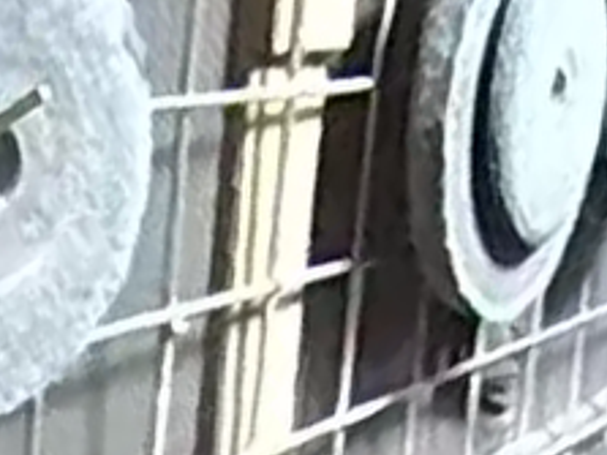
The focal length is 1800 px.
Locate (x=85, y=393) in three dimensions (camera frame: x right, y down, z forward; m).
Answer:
(-0.057, 0.044, 0.474)

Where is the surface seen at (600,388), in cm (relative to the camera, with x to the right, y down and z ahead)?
(12.9, 7.0, 77.5)

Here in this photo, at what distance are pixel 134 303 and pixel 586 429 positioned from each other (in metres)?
0.341

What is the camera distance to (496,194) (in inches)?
21.47

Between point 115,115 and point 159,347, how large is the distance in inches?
4.04

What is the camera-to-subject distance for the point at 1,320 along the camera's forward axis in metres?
0.367

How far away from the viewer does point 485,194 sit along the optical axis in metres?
0.543

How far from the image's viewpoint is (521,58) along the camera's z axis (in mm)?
542

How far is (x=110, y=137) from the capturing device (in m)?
0.388

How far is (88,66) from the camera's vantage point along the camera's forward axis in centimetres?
37.8

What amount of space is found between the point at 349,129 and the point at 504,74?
49 millimetres

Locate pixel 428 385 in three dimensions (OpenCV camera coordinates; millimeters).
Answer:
(44, 56, 637)

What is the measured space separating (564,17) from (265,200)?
0.398 ft

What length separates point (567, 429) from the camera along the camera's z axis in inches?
29.53

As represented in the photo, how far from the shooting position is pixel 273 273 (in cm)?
51.8

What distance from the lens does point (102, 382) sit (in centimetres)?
47.6
